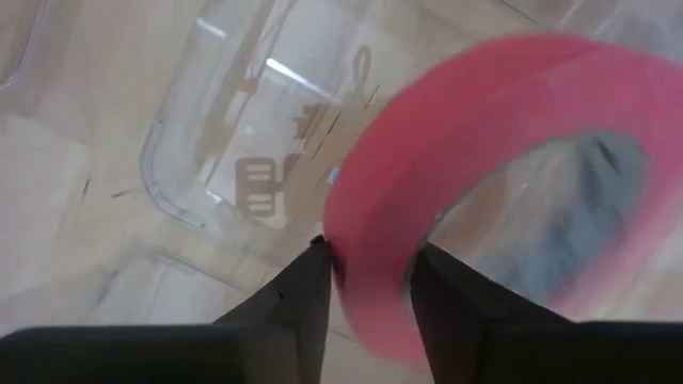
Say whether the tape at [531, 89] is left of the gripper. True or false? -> false
